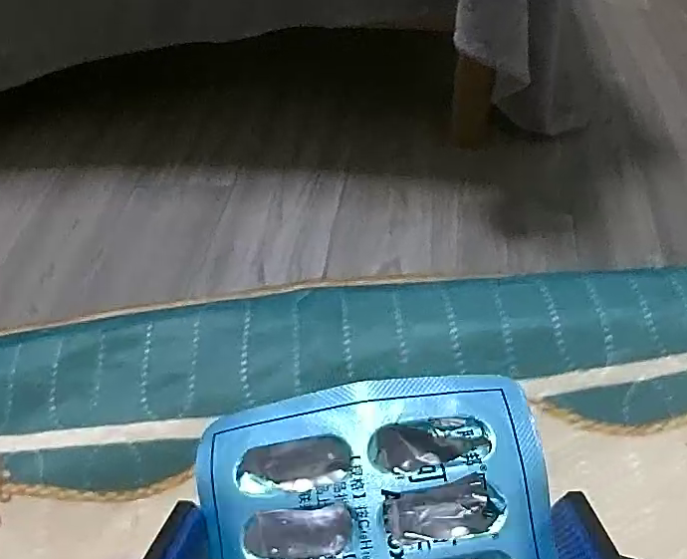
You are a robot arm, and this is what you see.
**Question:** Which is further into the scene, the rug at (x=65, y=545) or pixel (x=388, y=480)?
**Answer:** Comparing pixel (x=388, y=480) and the rug at (x=65, y=545), the more distant object is the rug at (x=65, y=545).

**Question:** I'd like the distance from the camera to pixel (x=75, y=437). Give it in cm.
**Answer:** Measured from the camera, pixel (x=75, y=437) is 20.1 centimetres away.

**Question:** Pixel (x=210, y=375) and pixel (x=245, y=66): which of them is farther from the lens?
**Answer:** Comparing how far pixel (x=210, y=375) and pixel (x=245, y=66) are from the camera, the farther is pixel (x=245, y=66).

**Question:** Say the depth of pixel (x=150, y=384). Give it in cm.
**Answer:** Along the camera's viewing axis, pixel (x=150, y=384) is 21.2 centimetres out.

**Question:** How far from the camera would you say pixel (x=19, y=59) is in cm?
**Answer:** In camera coordinates, pixel (x=19, y=59) has a depth of 64.8 centimetres.

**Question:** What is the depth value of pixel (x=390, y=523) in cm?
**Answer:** Relative to the camera, pixel (x=390, y=523) sits at a depth of 10.5 centimetres.

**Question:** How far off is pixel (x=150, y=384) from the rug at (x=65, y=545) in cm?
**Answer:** The distance from the rug at (x=65, y=545) to pixel (x=150, y=384) is 6.6 centimetres.

